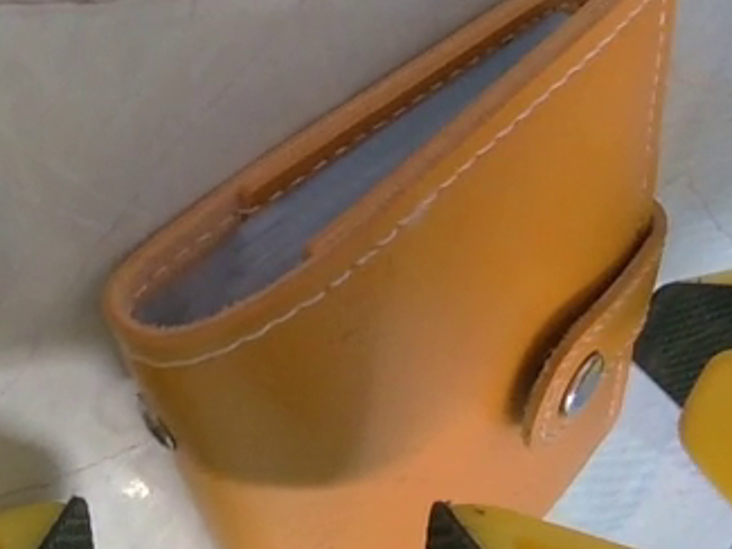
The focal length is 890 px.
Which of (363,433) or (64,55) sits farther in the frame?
(363,433)

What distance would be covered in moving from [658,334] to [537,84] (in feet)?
0.266

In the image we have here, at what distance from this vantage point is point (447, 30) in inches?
4.06

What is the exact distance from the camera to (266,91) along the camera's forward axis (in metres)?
0.086

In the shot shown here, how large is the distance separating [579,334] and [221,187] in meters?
0.057

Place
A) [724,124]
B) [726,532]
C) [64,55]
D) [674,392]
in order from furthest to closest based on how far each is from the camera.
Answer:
1. [726,532]
2. [724,124]
3. [674,392]
4. [64,55]

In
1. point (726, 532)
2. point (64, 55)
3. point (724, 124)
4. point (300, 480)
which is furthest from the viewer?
point (726, 532)

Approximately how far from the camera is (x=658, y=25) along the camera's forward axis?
0.355 ft

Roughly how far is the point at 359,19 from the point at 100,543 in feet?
0.216

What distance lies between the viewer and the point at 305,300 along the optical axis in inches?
3.12

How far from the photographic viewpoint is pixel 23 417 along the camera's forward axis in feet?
0.270

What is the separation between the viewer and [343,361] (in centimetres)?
8.8

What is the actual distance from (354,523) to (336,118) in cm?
4.7

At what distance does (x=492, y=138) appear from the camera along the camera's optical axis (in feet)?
0.297

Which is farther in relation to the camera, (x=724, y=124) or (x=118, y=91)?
(x=724, y=124)

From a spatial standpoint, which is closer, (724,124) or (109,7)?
(109,7)

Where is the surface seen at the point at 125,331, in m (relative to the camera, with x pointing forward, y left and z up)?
(0.076, 0.021, -0.005)

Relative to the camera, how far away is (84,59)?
0.223 feet

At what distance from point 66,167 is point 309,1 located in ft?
0.095

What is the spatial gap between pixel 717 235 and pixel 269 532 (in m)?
0.168

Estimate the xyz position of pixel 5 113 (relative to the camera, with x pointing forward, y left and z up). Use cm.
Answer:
(6.5, 2.8, 1.2)

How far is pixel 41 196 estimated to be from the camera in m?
0.071

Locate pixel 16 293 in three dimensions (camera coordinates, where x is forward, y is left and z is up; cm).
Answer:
(7.4, 3.0, -0.2)
